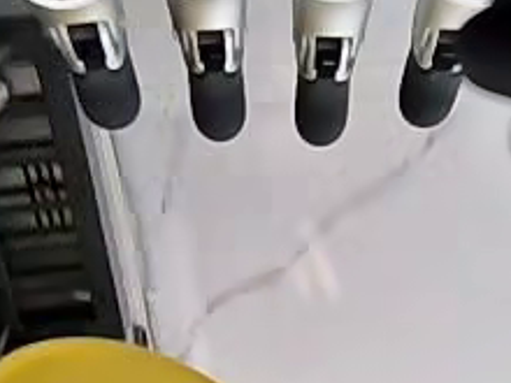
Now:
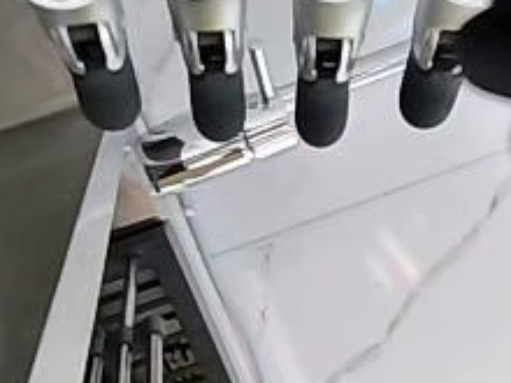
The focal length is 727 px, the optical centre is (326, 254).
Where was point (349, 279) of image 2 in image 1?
[268, 189]
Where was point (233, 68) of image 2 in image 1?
on the gripper
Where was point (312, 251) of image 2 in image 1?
[235, 146]
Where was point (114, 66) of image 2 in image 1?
on the gripper
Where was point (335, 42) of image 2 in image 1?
on the gripper
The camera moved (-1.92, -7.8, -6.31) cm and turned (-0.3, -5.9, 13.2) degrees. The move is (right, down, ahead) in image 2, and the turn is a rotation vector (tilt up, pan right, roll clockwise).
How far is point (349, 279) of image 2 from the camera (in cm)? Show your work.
Match in image 1: (268, 189)
Lens distortion: small
With the camera's turn undone = (268, 189) rotated by (0.3, 5.9, -13.2) degrees = (329, 192)
Disparity in y = 192 − 279 = -87 px
Pixels from centre = 192 − 254 = -62 px
Depth = (focal length × move down − pixels from centre × move ahead) ÷ disparity = (727 × (-7.8) − (-62) × (-6.31)) ÷ (-87) = (-5670.6 − 391.22) ÷ (-87) = -6061.82 ÷ (-87) = 69.7 cm
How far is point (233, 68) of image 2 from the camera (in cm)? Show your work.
Match in image 1: it moves with the camera, so can't triangulate
Depth ≈ 16.8 cm
